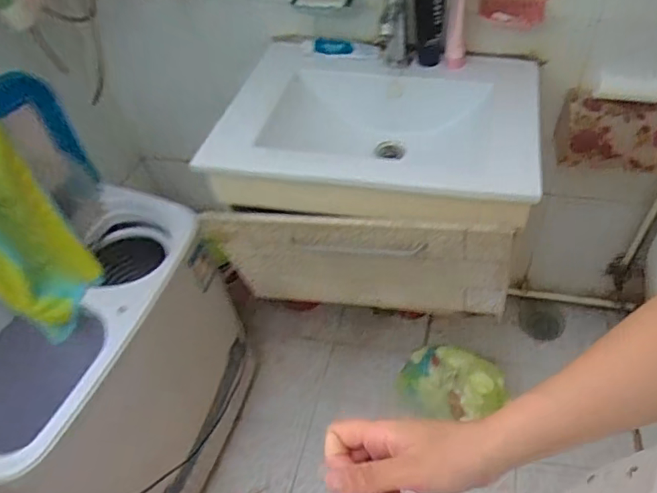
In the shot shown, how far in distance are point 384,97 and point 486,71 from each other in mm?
231

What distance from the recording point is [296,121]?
1152 mm

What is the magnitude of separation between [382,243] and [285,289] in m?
0.332

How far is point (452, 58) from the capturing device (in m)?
1.071

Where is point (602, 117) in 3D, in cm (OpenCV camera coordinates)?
(59.2, -27.8, 100.1)

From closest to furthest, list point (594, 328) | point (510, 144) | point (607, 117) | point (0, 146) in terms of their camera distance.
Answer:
point (0, 146) → point (607, 117) → point (510, 144) → point (594, 328)

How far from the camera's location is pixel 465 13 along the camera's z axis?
38.67 inches

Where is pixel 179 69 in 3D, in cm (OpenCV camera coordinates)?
(-34.4, -42.2, 132.9)

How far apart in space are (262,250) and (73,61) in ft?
2.019

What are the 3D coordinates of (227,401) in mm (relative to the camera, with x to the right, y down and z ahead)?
(-247, 398, 1261)

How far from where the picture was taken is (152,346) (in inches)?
46.21

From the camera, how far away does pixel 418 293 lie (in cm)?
100.9

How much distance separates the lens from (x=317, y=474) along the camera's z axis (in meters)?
1.290

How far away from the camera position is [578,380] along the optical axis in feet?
1.068

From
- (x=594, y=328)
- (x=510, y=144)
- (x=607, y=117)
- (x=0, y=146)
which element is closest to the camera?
(x=0, y=146)

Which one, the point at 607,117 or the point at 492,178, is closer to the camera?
the point at 607,117

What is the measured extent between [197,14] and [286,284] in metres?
0.617

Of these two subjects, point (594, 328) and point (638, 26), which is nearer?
point (638, 26)

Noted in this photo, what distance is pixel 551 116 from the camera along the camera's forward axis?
45.28 inches

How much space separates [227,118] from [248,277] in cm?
33.9

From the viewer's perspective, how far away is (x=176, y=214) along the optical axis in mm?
1114

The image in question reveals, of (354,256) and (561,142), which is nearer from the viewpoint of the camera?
(354,256)

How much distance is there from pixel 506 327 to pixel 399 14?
0.975 meters
